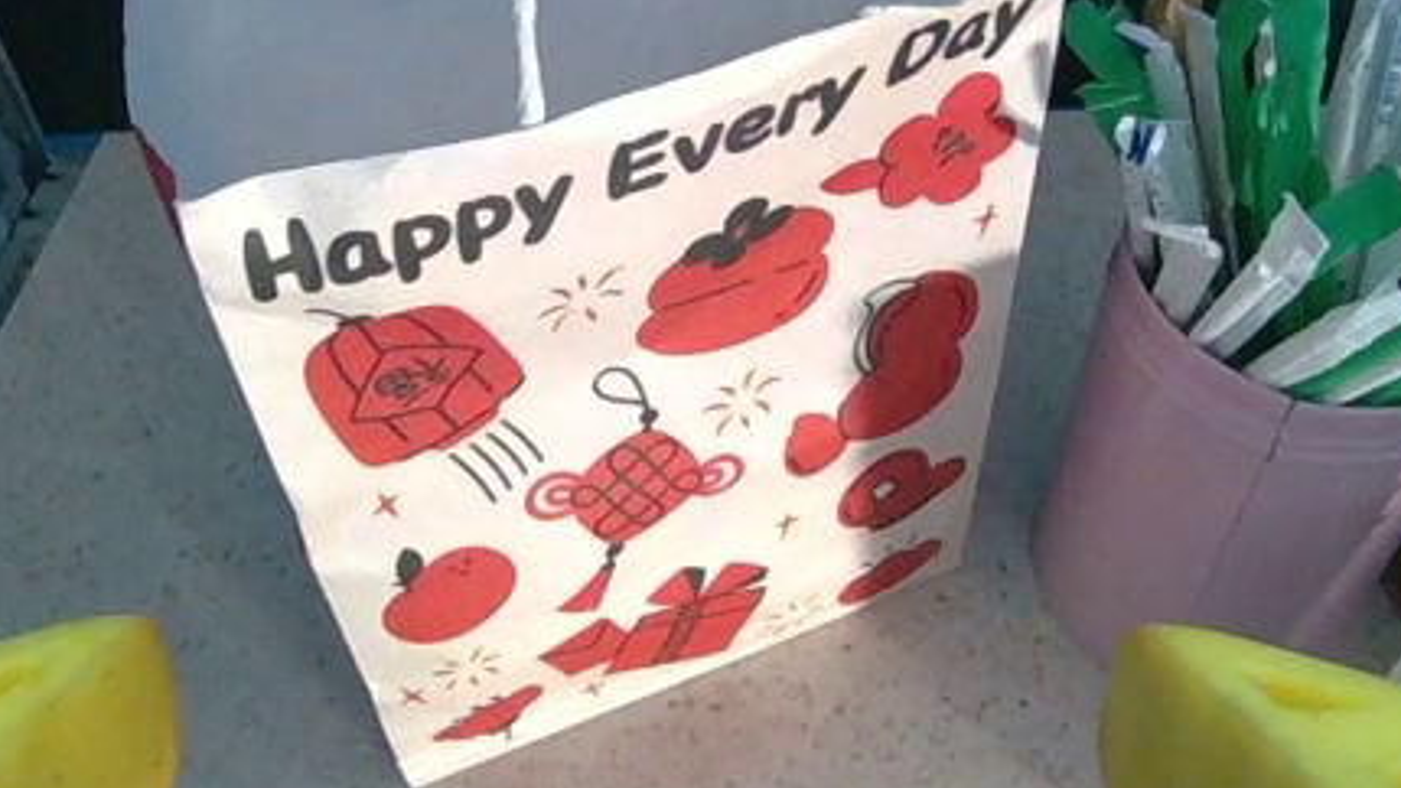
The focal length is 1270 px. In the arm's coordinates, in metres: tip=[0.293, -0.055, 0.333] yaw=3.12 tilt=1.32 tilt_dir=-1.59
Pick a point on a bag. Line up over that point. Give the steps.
Bag: pixel (620, 382)
Going straight down, the gripper lands: below the picture
Gap right in the picture ≈ -0.009 m
Gap up in the picture ≈ 0.170 m
Picture right, in the arm's axes = (cos(yaw), sin(yaw)) = (cos(3.12), sin(3.12)) = (-1.000, 0.022)
Picture up, in the arm's axes = (-sin(yaw), cos(yaw)) = (-0.022, -1.000)
Move = gap right × picture right + gap up × picture up = -0.009 × (-1.000, 0.022) + 0.170 × (-0.022, -1.000) = (0.005, -0.170) m
Goal = tip + move = (0.293, -0.055) + (0.005, -0.170) = (0.298, -0.225) m
Distance to move = √(0.005² + (-0.170)²) = 0.170 m
Already lined up (within 0.02 m)? 0.170 ≥ 0.02, so no
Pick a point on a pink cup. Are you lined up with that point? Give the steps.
Pink cup: pixel (1213, 503)
Going straight down, the gripper lands: below the picture
Gap right in the picture ≈ 0.155 m
Gap up in the picture ≈ 0.168 m
Picture right, in the arm's axes = (cos(yaw), sin(yaw)) = (cos(3.12), sin(3.12)) = (-1.000, 0.022)
Picture up, in the arm's axes = (-sin(yaw), cos(yaw)) = (-0.022, -1.000)
Move = gap right × picture right + gap up × picture up = 0.155 × (-1.000, 0.022) + 0.168 × (-0.022, -1.000) = (-0.159, -0.165) m
Goal = tip + move = (0.293, -0.055) + (-0.159, -0.165) = (0.134, -0.220) m
Distance to move = √((-0.159)² + (-0.165)²) = 0.229 m
Lined up (within 0.02 m)? 0.229 ≥ 0.02, so no
